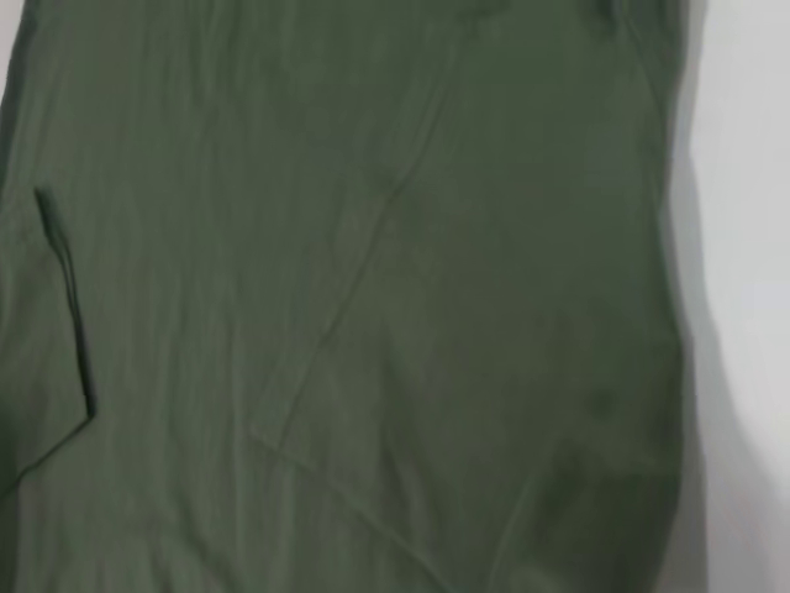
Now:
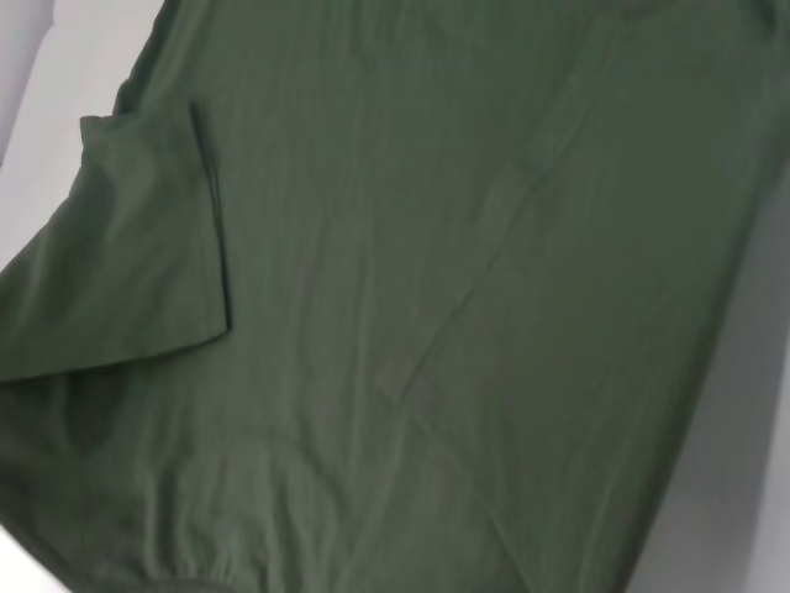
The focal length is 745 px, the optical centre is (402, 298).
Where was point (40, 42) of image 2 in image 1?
out of view
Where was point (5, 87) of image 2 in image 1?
out of view
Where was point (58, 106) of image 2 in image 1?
out of view
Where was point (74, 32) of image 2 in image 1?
out of view
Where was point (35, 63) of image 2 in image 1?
out of view
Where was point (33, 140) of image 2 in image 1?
out of view
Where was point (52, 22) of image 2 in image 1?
out of view
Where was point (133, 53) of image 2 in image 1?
out of view
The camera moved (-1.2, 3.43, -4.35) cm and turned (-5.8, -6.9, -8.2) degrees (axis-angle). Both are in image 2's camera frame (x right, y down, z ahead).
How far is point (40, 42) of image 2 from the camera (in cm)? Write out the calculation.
Match in image 1: out of view, so can't triangulate
Depth ≈ 85.3 cm
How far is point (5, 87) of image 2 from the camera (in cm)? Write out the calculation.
Match in image 1: out of view, so can't triangulate
Depth ≈ 83.8 cm
